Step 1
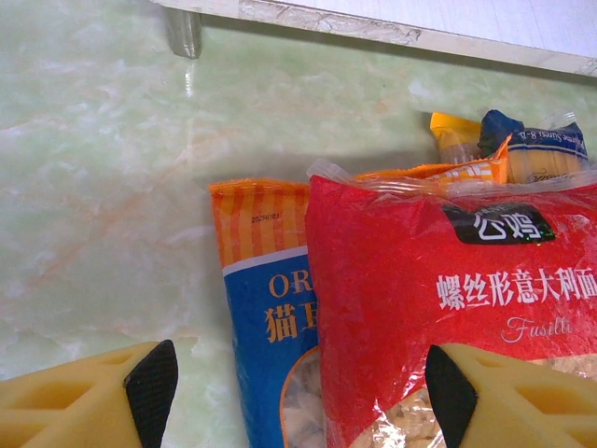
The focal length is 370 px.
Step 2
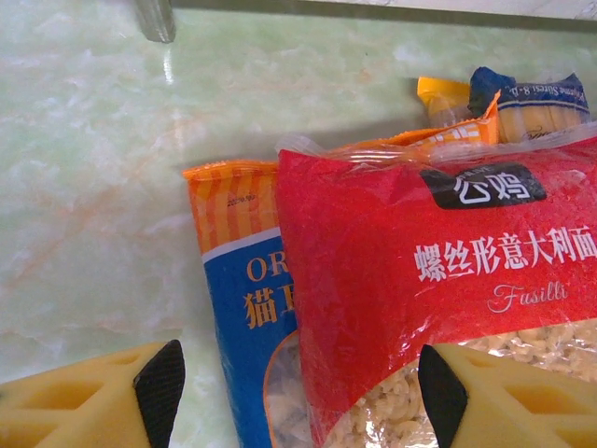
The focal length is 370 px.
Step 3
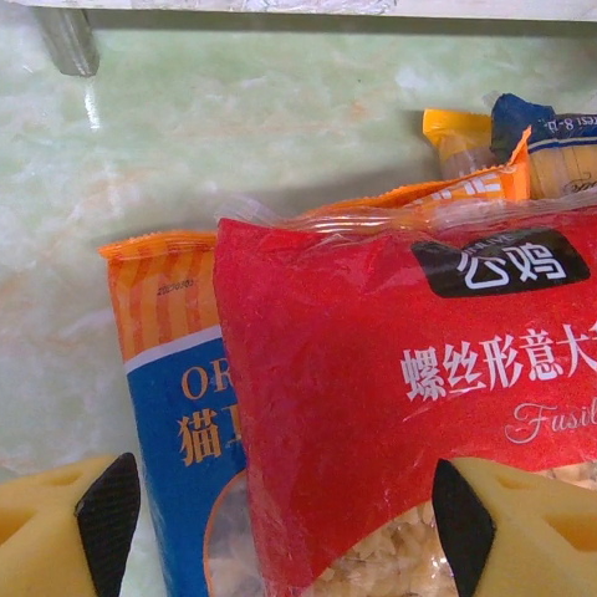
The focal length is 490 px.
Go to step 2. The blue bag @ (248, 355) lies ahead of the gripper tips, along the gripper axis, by 42 millimeters.
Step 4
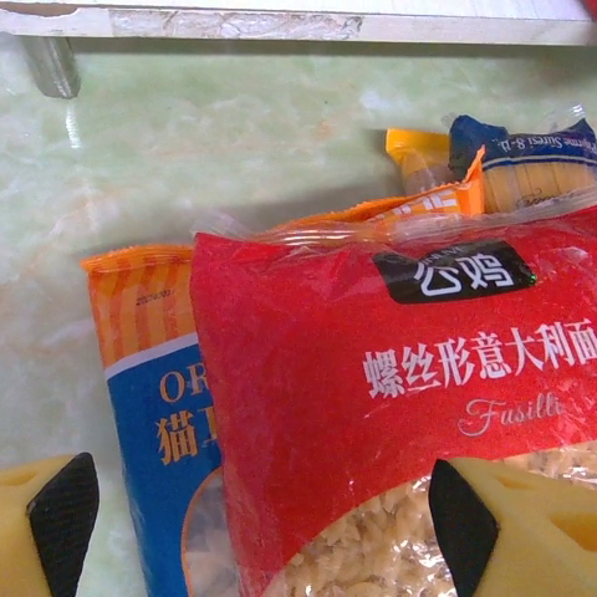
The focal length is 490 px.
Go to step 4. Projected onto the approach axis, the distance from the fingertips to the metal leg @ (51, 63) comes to 200 millimeters.
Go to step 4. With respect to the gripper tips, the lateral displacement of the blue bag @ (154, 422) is 40 millimeters to the left.
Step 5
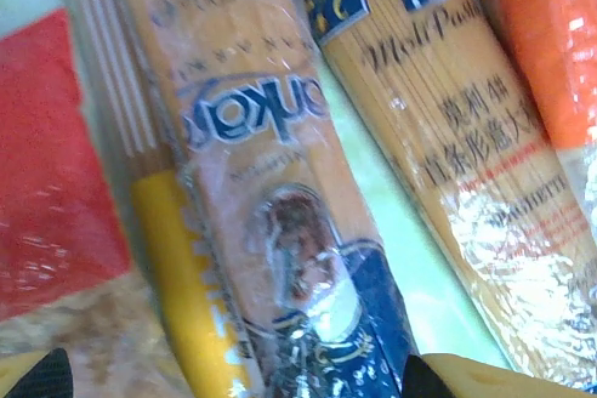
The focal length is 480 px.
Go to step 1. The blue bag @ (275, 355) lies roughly 78 millimeters from the fingertips.
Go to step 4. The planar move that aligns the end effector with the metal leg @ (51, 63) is 110 millimeters to the left and 56 millimeters up.
